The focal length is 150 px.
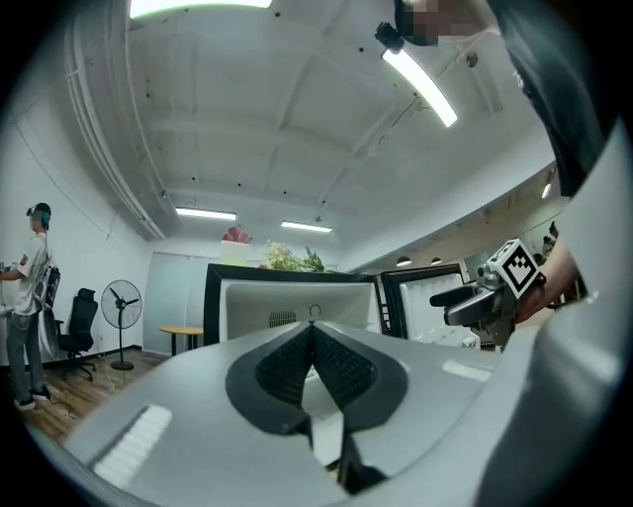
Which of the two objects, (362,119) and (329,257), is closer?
(362,119)

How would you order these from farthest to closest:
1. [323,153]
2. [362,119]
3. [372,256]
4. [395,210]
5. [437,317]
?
[372,256]
[395,210]
[323,153]
[362,119]
[437,317]

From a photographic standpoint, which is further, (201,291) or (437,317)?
(201,291)

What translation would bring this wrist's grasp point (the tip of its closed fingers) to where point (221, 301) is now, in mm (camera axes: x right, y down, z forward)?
(-146, 18, 78)

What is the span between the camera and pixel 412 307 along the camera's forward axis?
36.5 centimetres

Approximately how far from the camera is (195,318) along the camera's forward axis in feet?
9.609

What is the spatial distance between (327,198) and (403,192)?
2.018 meters

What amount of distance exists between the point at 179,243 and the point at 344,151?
190.28 inches

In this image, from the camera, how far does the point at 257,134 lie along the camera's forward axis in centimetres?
218.1

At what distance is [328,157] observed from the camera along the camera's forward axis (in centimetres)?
285.4

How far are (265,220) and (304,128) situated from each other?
289.6 cm

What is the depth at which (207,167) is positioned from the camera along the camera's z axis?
256.1 centimetres

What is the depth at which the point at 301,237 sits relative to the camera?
17.098 ft

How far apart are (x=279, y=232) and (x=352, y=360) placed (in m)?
5.018

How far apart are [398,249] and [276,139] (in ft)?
12.136

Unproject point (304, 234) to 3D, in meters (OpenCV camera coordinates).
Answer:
(-0.436, -0.624, 5.203)

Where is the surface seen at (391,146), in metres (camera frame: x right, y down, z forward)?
(1.526, -2.167, 2.491)

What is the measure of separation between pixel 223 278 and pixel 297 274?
129 mm

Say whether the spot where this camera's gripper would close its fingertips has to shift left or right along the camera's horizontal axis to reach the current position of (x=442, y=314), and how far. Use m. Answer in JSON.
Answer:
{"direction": "right", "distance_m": 0.410}

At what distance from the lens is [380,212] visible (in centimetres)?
408.5

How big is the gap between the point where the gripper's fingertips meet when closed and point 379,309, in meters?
0.341

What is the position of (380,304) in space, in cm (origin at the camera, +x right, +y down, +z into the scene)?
(17.8, 14.7, 38.6)

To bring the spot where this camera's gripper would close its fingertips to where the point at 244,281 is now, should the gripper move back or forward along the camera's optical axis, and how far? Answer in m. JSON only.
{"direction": "forward", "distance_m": 0.110}

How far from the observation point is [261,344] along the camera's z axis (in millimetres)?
66

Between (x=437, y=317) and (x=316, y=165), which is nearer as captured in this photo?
(x=437, y=317)

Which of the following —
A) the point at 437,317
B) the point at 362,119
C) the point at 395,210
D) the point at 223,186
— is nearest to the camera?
the point at 437,317

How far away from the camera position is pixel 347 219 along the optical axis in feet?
16.015
